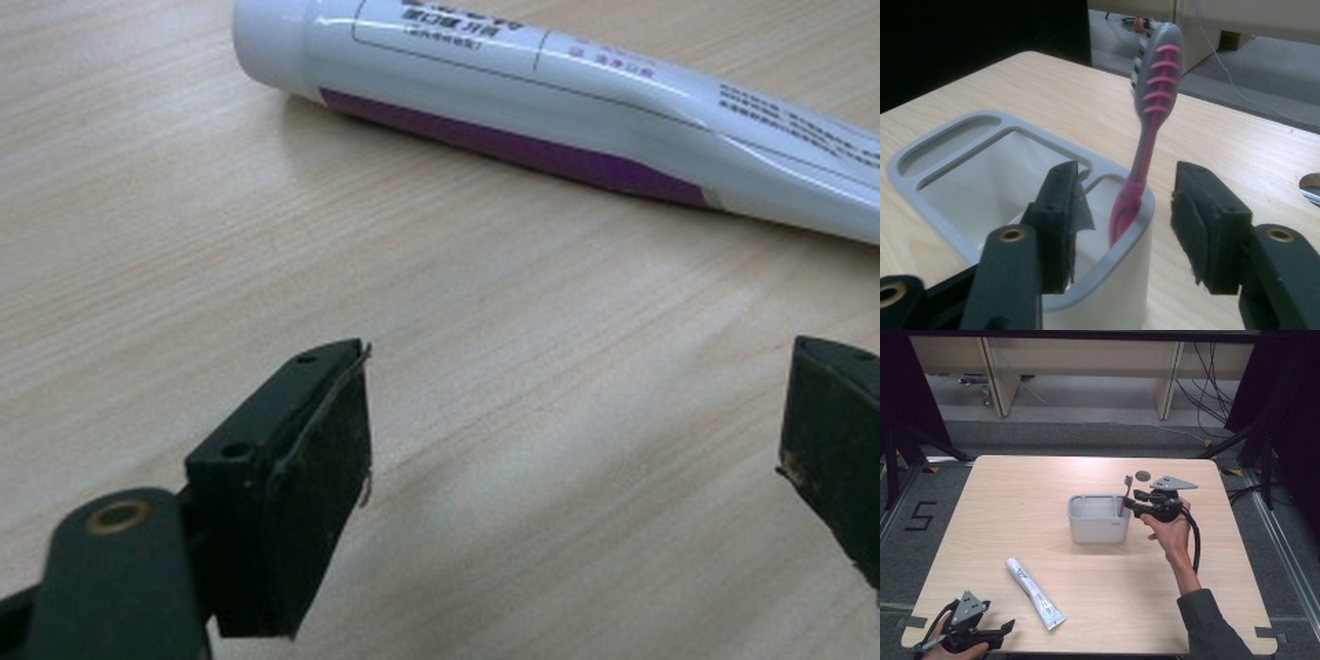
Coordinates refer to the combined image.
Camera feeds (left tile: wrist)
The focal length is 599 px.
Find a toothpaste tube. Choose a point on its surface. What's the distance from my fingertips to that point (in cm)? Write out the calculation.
Where the fingertips would meet: pixel (581, 369), depth ≈ 11.4 cm
Toothpaste tube: pixel (636, 116), depth ≈ 14.0 cm
Forward = object depth − fingertip depth = 14.0 − 11.4 = 2.6 cm
Right of the fingertips ≈ 1.5 cm
Down from the fingertips ≈ -5.8 cm
Straight-line distance = √(forward² + right² + down²) = √(2.6² + 1.5² + (-5.8)²) = 6.5 cm
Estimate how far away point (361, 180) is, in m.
0.156
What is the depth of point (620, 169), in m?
0.149
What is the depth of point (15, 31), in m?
0.176
